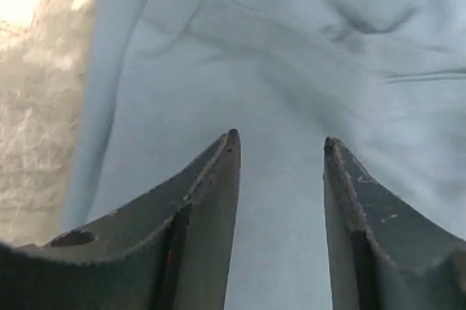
(1) Give the depth of the cloth at (212, 43) relative to the camera. In inches, please. No need to be exact.
Solution: 11
(2) Tell me whether the cloth at (212, 43) is left or right of the end effector.
Solution: left
